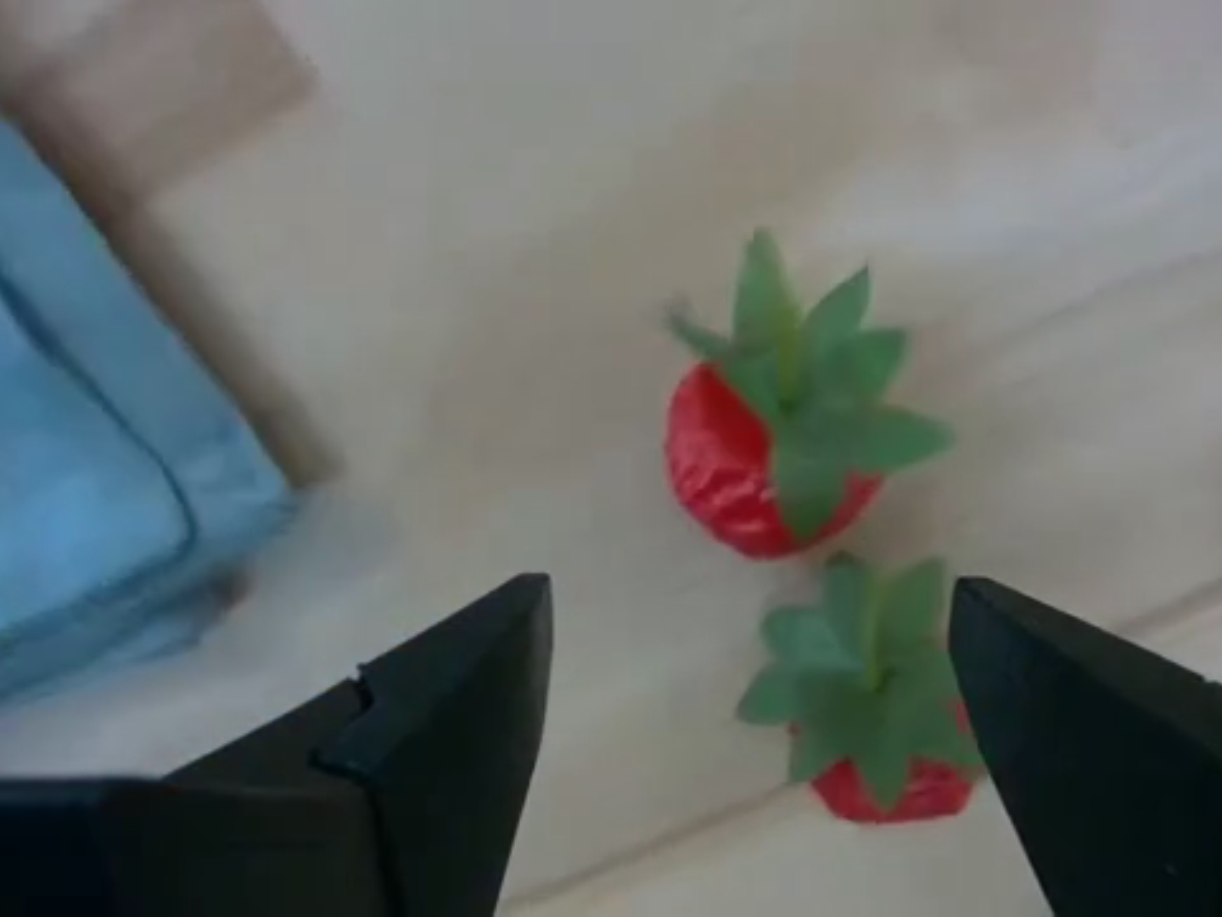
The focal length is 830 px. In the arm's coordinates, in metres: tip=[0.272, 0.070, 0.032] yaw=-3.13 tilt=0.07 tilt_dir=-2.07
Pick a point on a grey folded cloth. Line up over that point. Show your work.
Grey folded cloth: at (11, 472)
Going straight down, the gripper lands at: (733, 525)
Gap right in the picture ≈ -0.112 m
Gap up in the picture ≈ 0.013 m
Picture right, in the arm's axes = (cos(yaw), sin(yaw)) = (cos(-3.13), sin(-3.13)) = (-1.000, -0.012)
Picture up, in the arm's axes = (-sin(yaw), cos(yaw)) = (0.012, -1.000)
Move = gap right * picture right + gap up * picture up = -0.112 * (-1.000, -0.012) + 0.013 * (0.012, -1.000) = (0.112, -0.012) m
Goal = tip + move = (0.272, 0.070) + (0.112, -0.012) = (0.384, 0.058) m
Distance to move = sqrt(0.112^2 + (-0.012)^2) = 0.113 m
Already lined up (within 0.02 m)? 0.113 >= 0.02, so no
